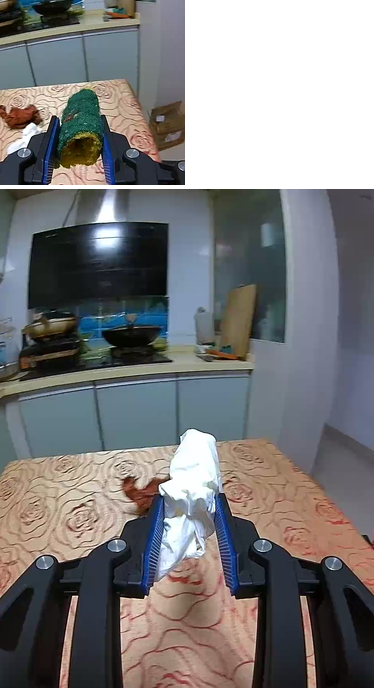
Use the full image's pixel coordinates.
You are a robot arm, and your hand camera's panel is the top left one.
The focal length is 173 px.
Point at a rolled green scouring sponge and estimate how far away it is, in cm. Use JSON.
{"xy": [81, 127], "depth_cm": 9.4}
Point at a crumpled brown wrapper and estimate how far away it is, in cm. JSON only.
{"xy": [19, 116], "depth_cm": 37.8}
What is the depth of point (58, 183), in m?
0.26
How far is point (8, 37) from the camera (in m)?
1.02
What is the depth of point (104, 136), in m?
0.09
